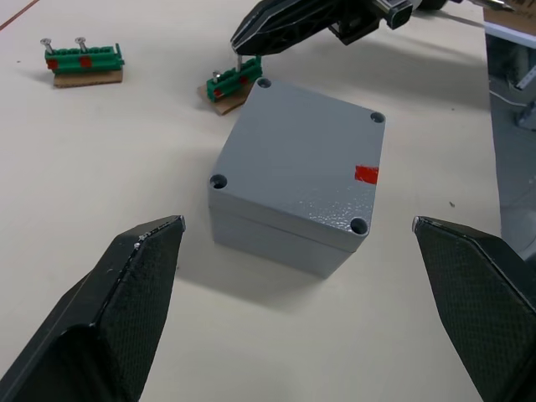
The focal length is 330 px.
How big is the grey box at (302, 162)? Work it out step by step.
Physical size ≈ 9.2 cm
Endpoints: (271, 259), (325, 96)
Size in pixels = √((325 − 271)² + (259 − 96)²) = 172 px
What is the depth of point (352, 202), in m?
0.14
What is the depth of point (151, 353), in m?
0.07
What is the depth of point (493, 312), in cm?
6.5
